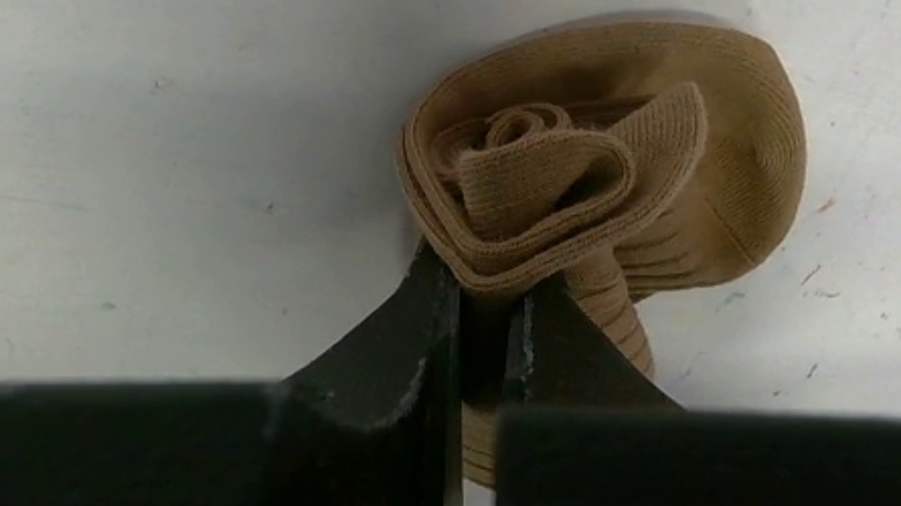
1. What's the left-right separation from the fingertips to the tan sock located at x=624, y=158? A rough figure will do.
Right by 2cm.
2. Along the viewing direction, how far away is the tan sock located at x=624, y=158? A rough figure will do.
Approx. 14cm.
